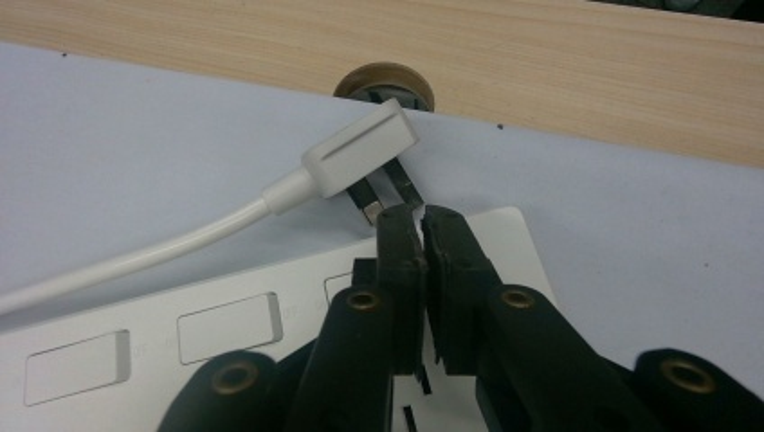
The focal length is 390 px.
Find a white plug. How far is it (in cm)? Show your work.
Location: (361, 152)
Edge pixels: (86, 287), (409, 123)
Apparent size = sqrt((409 - 86)^2 + (287 - 123)^2) = 362 px
Actual size: about 11.8 cm
Depth = focal length * actual size / apparent size = 390 * 11.8 / 362 = 12.7 cm
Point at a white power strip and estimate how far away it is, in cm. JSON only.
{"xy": [224, 328], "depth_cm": 11.1}
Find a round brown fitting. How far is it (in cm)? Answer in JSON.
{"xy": [384, 85], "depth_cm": 19.4}
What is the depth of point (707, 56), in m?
0.19
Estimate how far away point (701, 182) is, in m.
0.14
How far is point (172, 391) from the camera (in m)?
0.11
